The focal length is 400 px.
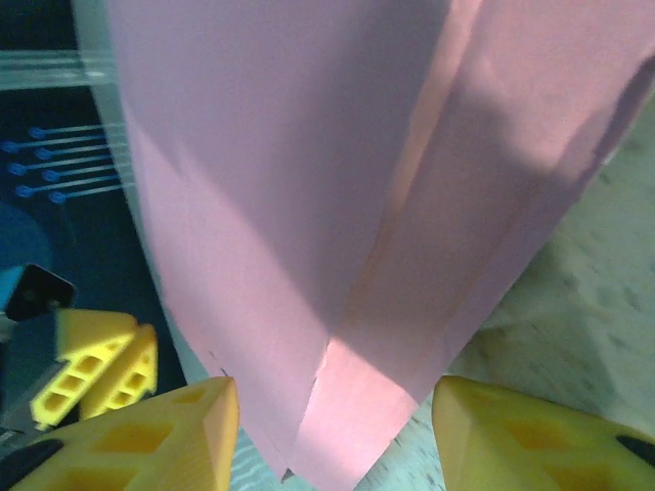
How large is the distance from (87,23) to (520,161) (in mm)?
567

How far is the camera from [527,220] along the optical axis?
0.068 m

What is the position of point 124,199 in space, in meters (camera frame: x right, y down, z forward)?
(-0.341, -0.083, 0.665)

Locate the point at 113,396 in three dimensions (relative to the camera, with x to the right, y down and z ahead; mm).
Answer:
(-122, 83, 224)

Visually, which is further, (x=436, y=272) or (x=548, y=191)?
(x=436, y=272)

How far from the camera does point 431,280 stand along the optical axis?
0.086 meters

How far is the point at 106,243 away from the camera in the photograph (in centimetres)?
63.9

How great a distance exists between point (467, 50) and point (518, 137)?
1.6 cm

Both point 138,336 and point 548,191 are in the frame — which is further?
point 138,336

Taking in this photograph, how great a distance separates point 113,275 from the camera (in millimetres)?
633

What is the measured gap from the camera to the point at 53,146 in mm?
634

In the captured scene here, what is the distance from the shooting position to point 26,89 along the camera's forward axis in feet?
2.083

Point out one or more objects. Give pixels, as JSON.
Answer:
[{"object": "paper box", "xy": [308, 152]}]

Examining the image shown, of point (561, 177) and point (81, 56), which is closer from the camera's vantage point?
point (561, 177)

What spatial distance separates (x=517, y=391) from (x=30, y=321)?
245 mm

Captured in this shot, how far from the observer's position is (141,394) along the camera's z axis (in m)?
0.239

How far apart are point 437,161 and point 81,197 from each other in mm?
702

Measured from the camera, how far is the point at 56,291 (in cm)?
28.4
